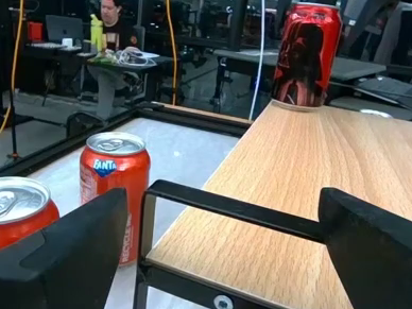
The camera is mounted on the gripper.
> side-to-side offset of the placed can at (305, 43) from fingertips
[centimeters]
Close to 12.0 cm to the right.
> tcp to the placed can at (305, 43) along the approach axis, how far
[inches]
The placed can at (305, 43) is 12.2 in ahead.
